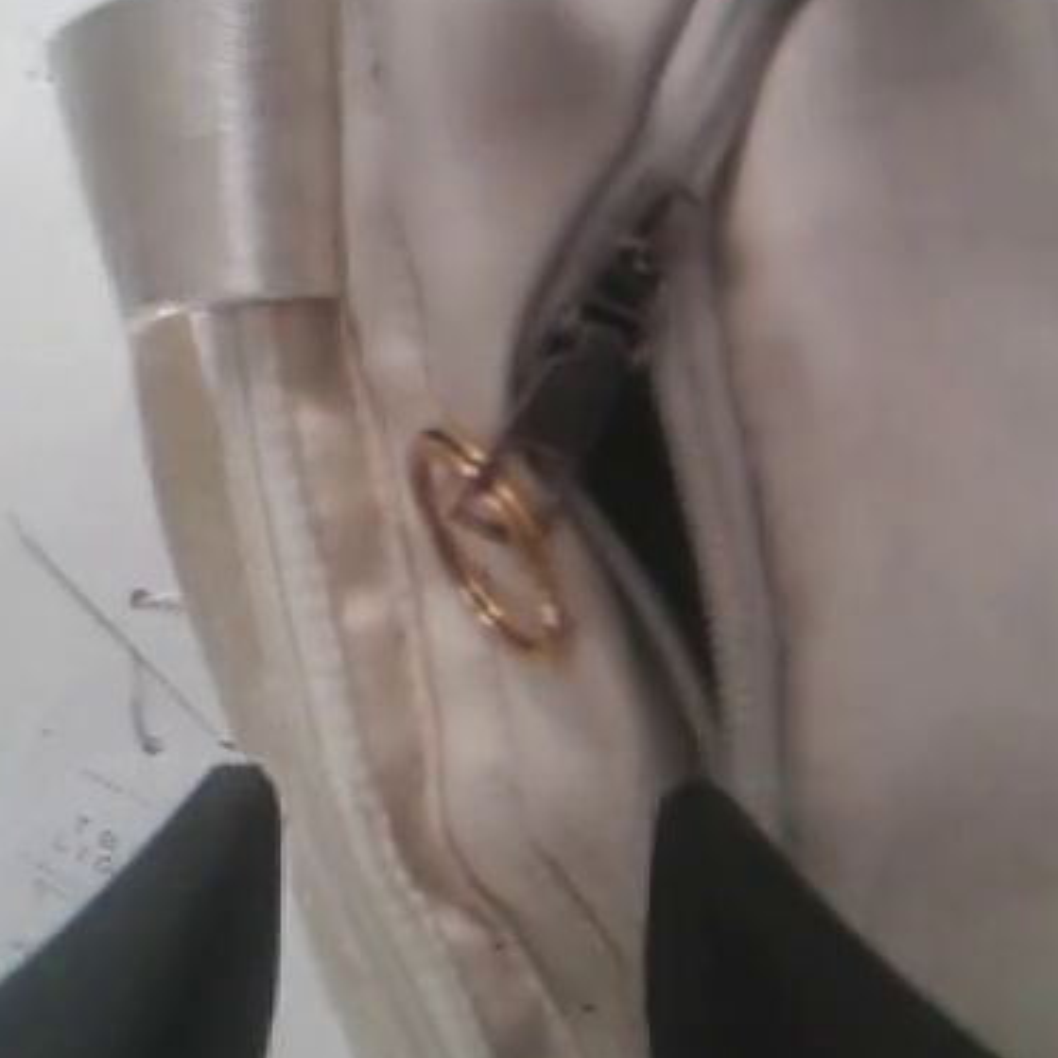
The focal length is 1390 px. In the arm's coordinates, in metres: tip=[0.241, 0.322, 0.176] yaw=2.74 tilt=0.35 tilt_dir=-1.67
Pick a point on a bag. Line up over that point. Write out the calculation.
Bag: pixel (767, 341)
Spot straight below the gripper: (495, 781)
Gap right in the image: about 0.028 m
Gap up in the image: about 0.050 m
Image right, in the arm's axes = (cos(yaw), sin(yaw)) = (cos(2.74), sin(2.74)) = (-0.920, 0.391)
Image up, in the arm's axes = (-sin(yaw), cos(yaw)) = (-0.391, -0.920)
Move = gap right * image right + gap up * image up = 0.028 * (-0.920, 0.391) + 0.050 * (-0.391, -0.920) = (-0.045, -0.035) m
New position = tip + move = (0.241, 0.322) + (-0.045, -0.035) = (0.196, 0.287) m
Length of the move = sqrt((-0.045)^2 + (-0.035)^2) = 0.057 m
Lined up to begin with (within 0.02 m)? 0.057 >= 0.02, so no
